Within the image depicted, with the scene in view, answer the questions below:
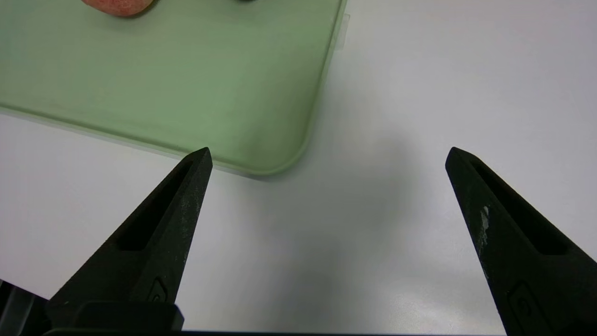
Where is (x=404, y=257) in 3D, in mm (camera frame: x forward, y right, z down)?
(199, 70, 59)

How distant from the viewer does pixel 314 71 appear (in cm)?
23.3

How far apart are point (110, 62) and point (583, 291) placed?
0.336 metres

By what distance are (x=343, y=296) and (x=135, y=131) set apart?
0.211 m

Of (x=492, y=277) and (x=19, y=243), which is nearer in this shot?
(x=492, y=277)

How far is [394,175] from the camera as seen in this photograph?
209 millimetres

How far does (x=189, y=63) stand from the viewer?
0.847 feet

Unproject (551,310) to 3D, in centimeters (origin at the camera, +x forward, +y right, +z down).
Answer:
(6.3, 5.3, 3.0)

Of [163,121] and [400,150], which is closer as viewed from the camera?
[400,150]

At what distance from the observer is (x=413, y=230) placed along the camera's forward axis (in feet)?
0.658

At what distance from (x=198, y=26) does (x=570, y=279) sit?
0.285m

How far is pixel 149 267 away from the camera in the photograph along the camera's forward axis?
2.74 inches

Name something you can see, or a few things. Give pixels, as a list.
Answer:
- peach (117,5)

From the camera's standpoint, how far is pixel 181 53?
10.29 inches

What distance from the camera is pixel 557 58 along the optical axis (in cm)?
20.1

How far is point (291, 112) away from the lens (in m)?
0.232

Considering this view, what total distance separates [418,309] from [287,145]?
0.460ft

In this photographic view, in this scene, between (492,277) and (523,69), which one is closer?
(492,277)
